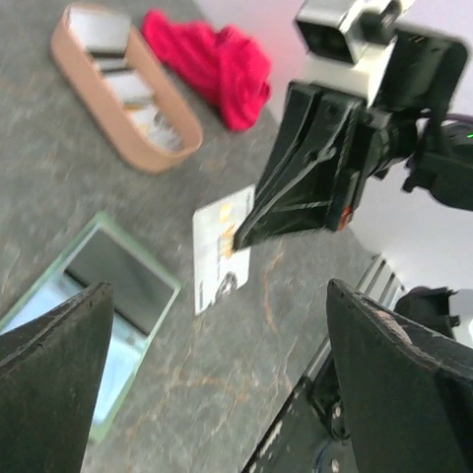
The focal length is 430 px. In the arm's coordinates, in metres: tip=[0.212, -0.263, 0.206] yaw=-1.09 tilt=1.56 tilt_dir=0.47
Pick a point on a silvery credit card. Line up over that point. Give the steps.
Silvery credit card: at (221, 263)
Going straight down, the gripper lands at: (18, 418)
Gap right in the picture ≈ 0.074 m
Gap up in the picture ≈ 0.092 m
Picture right, in the arm's axes = (cos(yaw), sin(yaw)) = (cos(-1.09), sin(-1.09)) = (0.462, -0.887)
Picture up, in the arm's axes = (-sin(yaw), cos(yaw)) = (0.887, 0.462)
Move = gap right × picture right + gap up × picture up = 0.074 × (0.462, -0.887) + 0.092 × (0.887, 0.462) = (0.116, -0.023) m
Goal = tip + move = (0.212, -0.263) + (0.116, -0.023) = (0.328, -0.286) m
Distance to move = √(0.116² + (-0.023)²) = 0.118 m
Already lined up (within 0.02 m)? 0.118 ≥ 0.02, so no
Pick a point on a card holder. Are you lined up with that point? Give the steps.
Card holder: at (151, 158)
Going straight down, the gripper lands at: (18, 418)
Gap right in the picture ≈ 0.048 m
Gap up in the picture ≈ 0.251 m
Picture right, in the arm's axes = (cos(yaw), sin(yaw)) = (cos(-1.09), sin(-1.09)) = (0.462, -0.887)
Picture up, in the arm's axes = (-sin(yaw), cos(yaw)) = (0.887, 0.462)
Move = gap right × picture right + gap up × picture up = 0.048 × (0.462, -0.887) + 0.251 × (0.887, 0.462) = (0.245, 0.073) m
Goal = tip + move = (0.212, -0.263) + (0.245, 0.073) = (0.457, -0.190) m
Distance to move = √(0.245² + 0.073²) = 0.256 m
Lined up (within 0.02 m)? 0.256 ≥ 0.02, so no
